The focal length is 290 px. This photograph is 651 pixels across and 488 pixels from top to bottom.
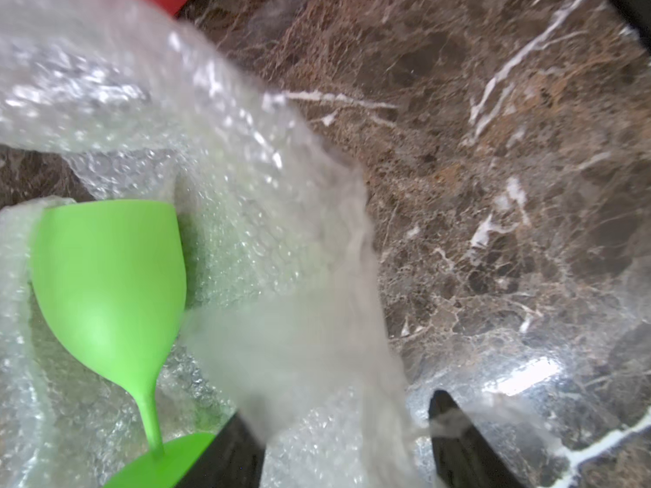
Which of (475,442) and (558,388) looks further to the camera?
(558,388)

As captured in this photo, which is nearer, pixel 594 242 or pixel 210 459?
pixel 210 459

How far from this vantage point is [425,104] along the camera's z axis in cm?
18.2

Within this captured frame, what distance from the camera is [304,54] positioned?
210 millimetres

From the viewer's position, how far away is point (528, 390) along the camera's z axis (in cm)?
16.6

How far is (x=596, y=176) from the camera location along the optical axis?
6.00 inches

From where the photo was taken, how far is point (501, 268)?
0.170m

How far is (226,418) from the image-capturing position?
232mm

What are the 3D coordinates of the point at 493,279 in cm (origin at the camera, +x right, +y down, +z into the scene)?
(10.2, 2.0, 17.1)

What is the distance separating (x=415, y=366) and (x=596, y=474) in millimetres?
111

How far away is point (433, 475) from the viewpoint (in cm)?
18.3

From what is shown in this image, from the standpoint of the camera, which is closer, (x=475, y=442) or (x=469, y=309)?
(x=475, y=442)

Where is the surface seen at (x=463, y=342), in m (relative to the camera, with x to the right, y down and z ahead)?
(0.087, 0.057, 0.178)

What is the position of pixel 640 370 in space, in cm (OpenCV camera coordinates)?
(17.2, 6.4, 14.8)

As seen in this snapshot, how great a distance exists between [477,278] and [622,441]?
111 mm

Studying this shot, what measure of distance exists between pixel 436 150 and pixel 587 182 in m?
0.084

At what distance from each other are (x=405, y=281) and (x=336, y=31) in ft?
0.544

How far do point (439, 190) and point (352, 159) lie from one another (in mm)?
60

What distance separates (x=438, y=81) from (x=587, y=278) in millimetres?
139

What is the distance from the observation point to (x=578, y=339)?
6.20 inches

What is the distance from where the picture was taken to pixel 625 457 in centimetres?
15.1
